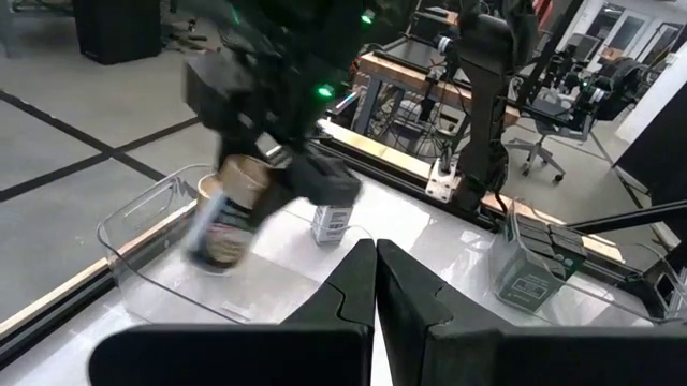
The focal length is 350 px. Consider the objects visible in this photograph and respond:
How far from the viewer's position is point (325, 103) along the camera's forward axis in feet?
0.878

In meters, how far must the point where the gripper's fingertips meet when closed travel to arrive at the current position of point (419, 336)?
0.047

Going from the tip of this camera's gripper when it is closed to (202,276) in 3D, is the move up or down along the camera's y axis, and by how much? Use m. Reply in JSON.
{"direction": "down", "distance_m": 0.082}

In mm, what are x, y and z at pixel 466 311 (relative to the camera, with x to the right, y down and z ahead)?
(22, 21, 62)

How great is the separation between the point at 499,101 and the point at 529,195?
9.309 feet

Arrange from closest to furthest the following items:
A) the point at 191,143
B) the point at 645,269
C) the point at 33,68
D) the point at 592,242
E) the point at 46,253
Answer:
1. the point at 645,269
2. the point at 592,242
3. the point at 46,253
4. the point at 191,143
5. the point at 33,68

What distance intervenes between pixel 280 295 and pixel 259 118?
27.1 cm

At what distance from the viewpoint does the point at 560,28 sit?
4.732 feet

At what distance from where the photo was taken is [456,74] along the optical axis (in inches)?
72.25

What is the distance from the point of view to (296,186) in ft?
0.854

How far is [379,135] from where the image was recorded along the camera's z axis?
2563 millimetres

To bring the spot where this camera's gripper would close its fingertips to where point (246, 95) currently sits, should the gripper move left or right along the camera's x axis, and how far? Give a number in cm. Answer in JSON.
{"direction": "left", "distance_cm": 7.7}

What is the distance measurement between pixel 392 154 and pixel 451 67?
1.155 m

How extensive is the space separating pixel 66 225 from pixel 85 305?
152.7cm

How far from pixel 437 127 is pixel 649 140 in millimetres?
2360

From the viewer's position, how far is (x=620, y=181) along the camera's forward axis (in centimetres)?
376.3

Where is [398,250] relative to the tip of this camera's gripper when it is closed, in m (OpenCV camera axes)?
(0.004, -0.004, -0.015)

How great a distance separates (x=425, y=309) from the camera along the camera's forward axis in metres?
0.063

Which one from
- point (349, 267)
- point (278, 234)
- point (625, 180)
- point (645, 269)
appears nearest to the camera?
point (349, 267)

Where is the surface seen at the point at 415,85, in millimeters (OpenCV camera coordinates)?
(348, -549, 1718)

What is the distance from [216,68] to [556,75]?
2399 millimetres

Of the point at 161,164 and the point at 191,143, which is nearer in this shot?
the point at 161,164

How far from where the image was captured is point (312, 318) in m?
0.059

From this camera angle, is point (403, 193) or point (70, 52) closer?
point (403, 193)

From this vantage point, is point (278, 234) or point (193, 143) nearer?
point (278, 234)

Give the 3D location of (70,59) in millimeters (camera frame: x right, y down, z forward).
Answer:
(-2269, -1128, 2835)

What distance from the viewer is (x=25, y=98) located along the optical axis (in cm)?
224.8
